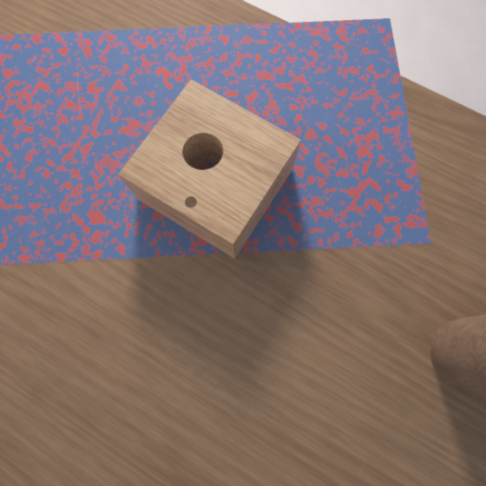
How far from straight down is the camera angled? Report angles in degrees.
14°
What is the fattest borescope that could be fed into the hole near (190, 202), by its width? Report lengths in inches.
0.4 inches
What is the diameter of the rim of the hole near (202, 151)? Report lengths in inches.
1.4 inches
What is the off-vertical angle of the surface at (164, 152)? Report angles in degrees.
90°
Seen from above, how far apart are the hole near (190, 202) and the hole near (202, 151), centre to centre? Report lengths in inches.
1.9 inches
